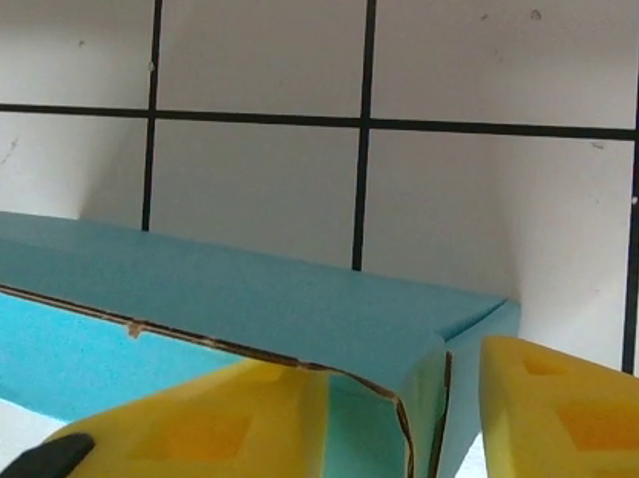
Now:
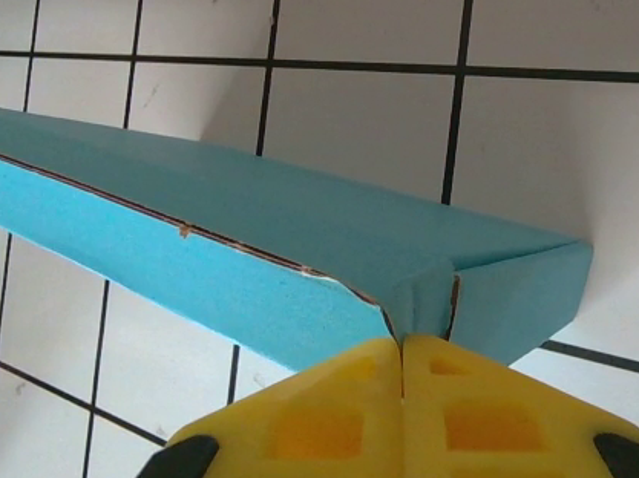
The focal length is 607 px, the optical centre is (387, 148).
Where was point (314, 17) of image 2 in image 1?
[200, 64]
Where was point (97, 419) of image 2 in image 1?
out of view
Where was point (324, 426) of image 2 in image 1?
on the gripper
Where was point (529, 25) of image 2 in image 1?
[434, 76]
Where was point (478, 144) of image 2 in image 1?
[388, 201]
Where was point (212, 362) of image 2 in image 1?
hidden
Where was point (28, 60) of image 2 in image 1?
out of view
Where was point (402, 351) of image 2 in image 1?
on the gripper
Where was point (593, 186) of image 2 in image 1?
[507, 241]
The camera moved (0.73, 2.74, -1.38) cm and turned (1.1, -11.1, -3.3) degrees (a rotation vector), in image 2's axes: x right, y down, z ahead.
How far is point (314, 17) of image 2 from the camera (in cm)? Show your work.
Same point in image 1: (200, 64)
Lens distortion: small
Without the rotation = (200, 64) rotated by (-1.1, 11.1, 3.3) degrees = (328, 72)
Disparity in y = 72 − 17 = 55 px
Pixels from centre = 72 − 148 = -76 px
Depth = (focal length × move down − pixels from centre × move ahead) / disparity = (607 × 2.74 − (-76) × (-1.38)) / 55 = (1663.18 − 104.88) / 55 = 1558.3 / 55 = 28.3 cm
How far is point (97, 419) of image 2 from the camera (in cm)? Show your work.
Same point in image 1: out of view, so can't triangulate
Depth by eye ≈ 33.8 cm
